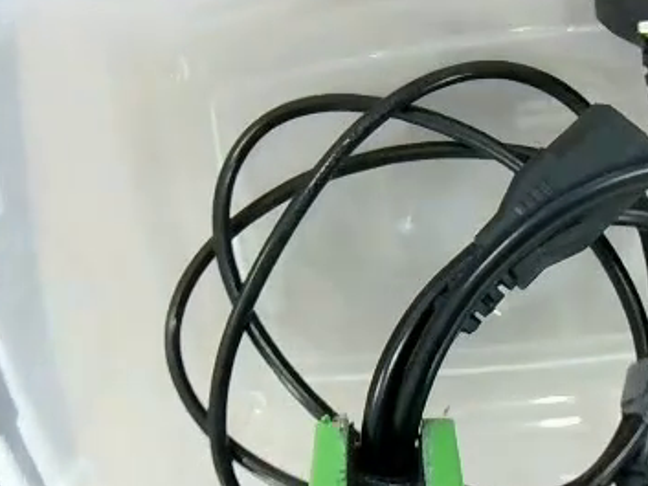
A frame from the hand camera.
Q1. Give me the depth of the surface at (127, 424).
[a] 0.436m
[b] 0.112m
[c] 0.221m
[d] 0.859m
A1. [c]

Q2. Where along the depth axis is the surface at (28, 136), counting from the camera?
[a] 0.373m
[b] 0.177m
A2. [b]

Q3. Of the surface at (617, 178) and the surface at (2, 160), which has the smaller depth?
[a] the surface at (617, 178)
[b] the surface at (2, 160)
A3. [a]

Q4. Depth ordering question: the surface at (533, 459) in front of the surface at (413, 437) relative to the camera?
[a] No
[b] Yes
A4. [a]

